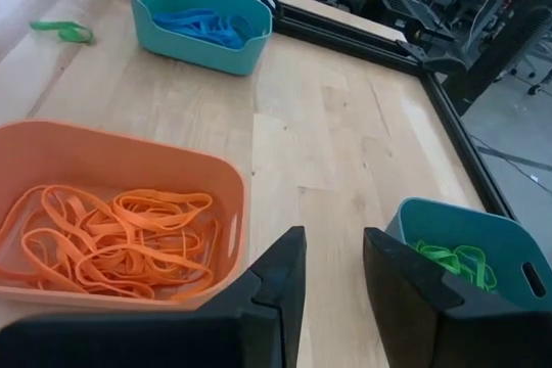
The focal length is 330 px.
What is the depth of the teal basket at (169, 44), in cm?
36.3
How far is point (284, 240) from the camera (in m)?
0.093
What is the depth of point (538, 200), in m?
2.100
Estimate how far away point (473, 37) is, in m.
3.356
